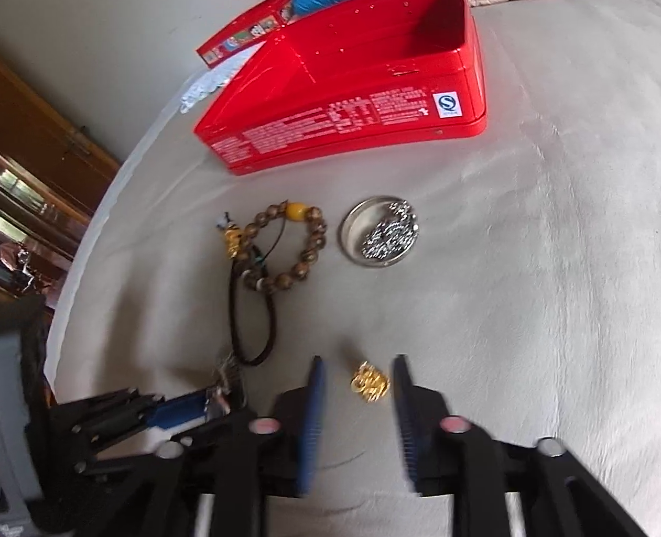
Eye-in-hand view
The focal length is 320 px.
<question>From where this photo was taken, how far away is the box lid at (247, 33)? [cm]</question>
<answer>Approximately 50.4 cm.</answer>
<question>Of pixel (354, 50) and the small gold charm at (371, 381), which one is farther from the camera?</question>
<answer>Looks like pixel (354, 50).</answer>
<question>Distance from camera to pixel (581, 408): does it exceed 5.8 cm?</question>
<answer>yes</answer>
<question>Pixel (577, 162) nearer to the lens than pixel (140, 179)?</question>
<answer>yes</answer>
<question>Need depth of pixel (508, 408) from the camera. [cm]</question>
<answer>11.5 cm or so.</answer>
